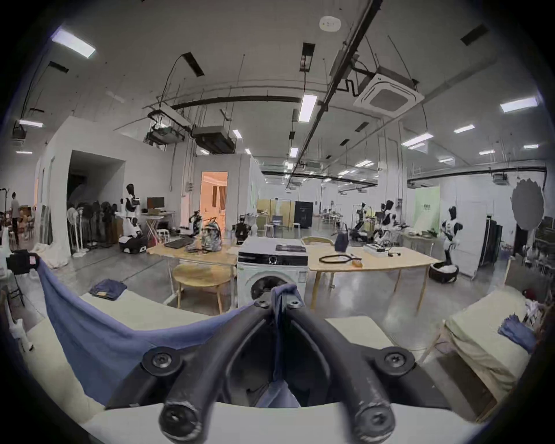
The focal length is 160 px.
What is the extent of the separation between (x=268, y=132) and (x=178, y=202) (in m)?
5.930

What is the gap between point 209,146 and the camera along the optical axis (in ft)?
16.800

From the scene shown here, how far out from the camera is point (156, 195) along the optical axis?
4768 mm

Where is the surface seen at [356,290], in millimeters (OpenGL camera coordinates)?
(1272, -1105, -2309)

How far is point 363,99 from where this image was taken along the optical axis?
2191 millimetres

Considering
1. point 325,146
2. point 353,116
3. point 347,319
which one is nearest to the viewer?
point 347,319

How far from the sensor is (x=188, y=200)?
5874 millimetres

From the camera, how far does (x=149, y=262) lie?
255.4 centimetres

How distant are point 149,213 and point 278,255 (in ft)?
16.029

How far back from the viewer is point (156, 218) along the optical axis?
11.889 ft

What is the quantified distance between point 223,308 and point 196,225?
7.571ft

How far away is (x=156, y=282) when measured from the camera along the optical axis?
76.51 inches

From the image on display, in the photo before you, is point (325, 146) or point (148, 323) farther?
point (325, 146)

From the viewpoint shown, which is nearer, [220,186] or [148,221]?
[148,221]

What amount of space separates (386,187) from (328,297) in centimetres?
536.1

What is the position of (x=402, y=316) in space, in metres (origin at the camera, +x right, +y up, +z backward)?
(1.620, -1.220, -1.484)

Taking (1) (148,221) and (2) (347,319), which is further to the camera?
(1) (148,221)

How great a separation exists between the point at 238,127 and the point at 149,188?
5489 millimetres

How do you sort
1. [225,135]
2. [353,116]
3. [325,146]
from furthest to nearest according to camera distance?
[325,146] → [353,116] → [225,135]

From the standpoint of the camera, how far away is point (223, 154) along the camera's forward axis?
5.976 m

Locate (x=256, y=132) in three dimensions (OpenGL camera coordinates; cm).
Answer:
(-116.5, 493.2, -818.5)

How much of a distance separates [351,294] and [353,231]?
4.355 m

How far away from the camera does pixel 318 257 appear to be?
160.1cm
